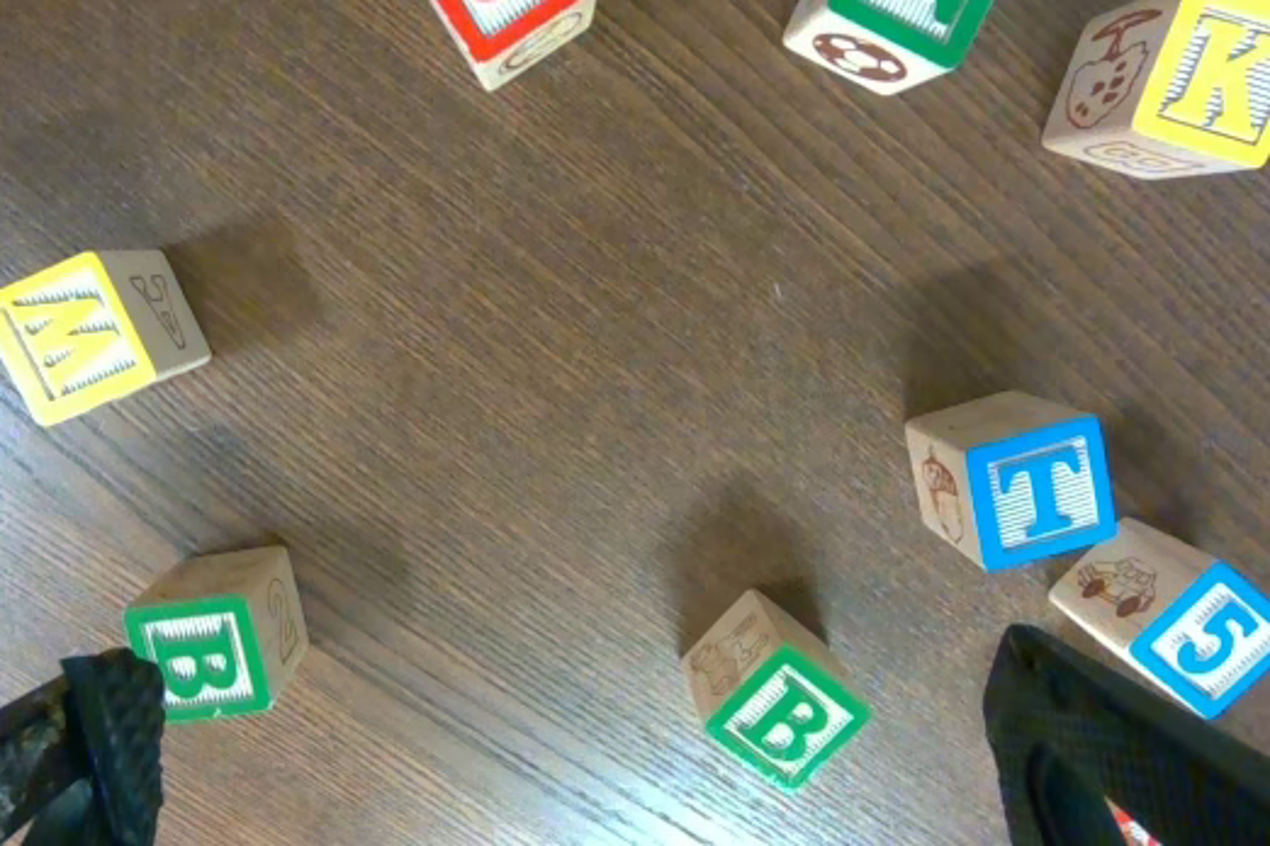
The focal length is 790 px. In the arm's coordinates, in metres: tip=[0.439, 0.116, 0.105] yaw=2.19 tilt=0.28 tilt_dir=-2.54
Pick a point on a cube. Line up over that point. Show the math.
Cube: at (93, 326)
Where the gripper would land: (545, 463)
Offset right in the image ~ -0.097 m
Offset up in the image ~ 0.037 m
Image right, in the arm's axes = (cos(yaw), sin(yaw)) = (cos(2.19), sin(2.19)) = (-0.580, 0.814)
Image up, in the arm's axes = (-sin(yaw), cos(yaw)) = (-0.814, -0.580)
Move = offset right * image right + offset up * image up = -0.097 * (-0.580, 0.814) + 0.037 * (-0.814, -0.580) = (0.026, -0.100) m
New position = tip + move = (0.439, 0.116) + (0.026, -0.100) = (0.465, 0.016) m
Length of the move = sqrt(0.026**2 + (-0.100)**2) = 0.103 m
Lined up before the move (within 0.02 m)? 0.103 >= 0.02, so no
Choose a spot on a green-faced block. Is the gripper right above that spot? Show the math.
Green-faced block: at (779, 711)
Where the gripper would land: (545, 463)
Offset right in the image ~ 0.056 m
Offset up in the image ~ -0.053 m
Image right, in the arm's axes = (cos(yaw), sin(yaw)) = (cos(2.19), sin(2.19)) = (-0.580, 0.814)
Image up, in the arm's axes = (-sin(yaw), cos(yaw)) = (-0.814, -0.580)
Move = offset right * image right + offset up * image up = 0.056 * (-0.580, 0.814) + (-0.053) * (-0.814, -0.580) = (0.011, 0.076) m
New position = tip + move = (0.439, 0.116) + (0.011, 0.076) = (0.450, 0.192) m
Length of the move = sqrt(0.011**2 + 0.076**2) = 0.077 m
Lined up (within 0.02 m)? 0.077 >= 0.02, so no
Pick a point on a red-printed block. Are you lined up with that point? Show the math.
Red-printed block: at (514, 10)
Where the gripper would land: (545, 463)
Offset right in the image ~ -0.007 m
Offset up in the image ~ 0.099 m
Image right, in the arm's axes = (cos(yaw), sin(yaw)) = (cos(2.19), sin(2.19)) = (-0.580, 0.814)
Image up, in the arm's axes = (-sin(yaw), cos(yaw)) = (-0.814, -0.580)
Move = offset right * image right + offset up * image up = -0.007 * (-0.580, 0.814) + 0.099 * (-0.814, -0.580) = (-0.077, -0.063) m
New position = tip + move = (0.439, 0.116) + (-0.077, -0.063) = (0.362, 0.053) m
Length of the move = sqrt((-0.077)**2 + (-0.063)**2) = 0.099 m
Lined up (within 0.02 m)? 0.099 >= 0.02, so no
